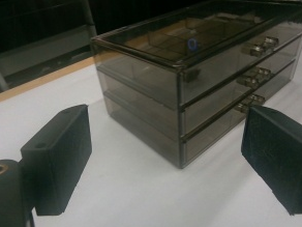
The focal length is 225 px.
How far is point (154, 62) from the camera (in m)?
0.174
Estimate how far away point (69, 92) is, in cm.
36.4
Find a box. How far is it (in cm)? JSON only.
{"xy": [202, 77], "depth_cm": 17.8}
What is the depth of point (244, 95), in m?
0.241
